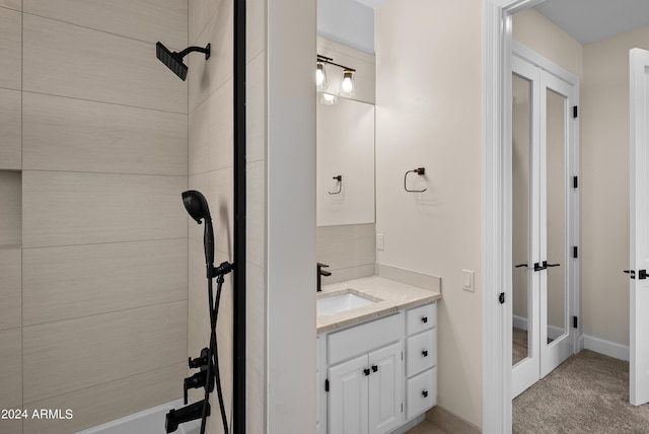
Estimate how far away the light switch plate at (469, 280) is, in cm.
186.5
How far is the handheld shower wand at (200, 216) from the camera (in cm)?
107.9
